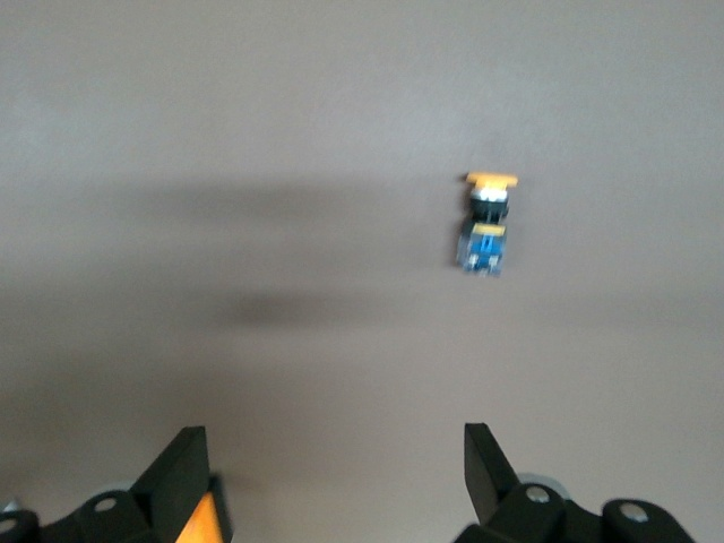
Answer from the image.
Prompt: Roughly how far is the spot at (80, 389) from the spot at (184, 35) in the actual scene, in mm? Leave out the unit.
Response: 329

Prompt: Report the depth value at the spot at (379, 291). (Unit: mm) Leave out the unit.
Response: 387

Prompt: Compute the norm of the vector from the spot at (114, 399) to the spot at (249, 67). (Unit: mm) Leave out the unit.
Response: 326

